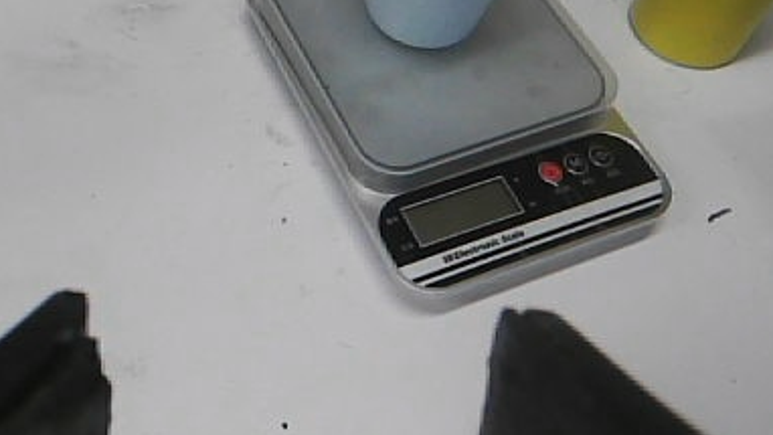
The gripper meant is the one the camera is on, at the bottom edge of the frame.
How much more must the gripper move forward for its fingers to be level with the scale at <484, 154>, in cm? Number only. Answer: 32.8
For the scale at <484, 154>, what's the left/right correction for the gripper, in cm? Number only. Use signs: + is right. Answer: 8.2
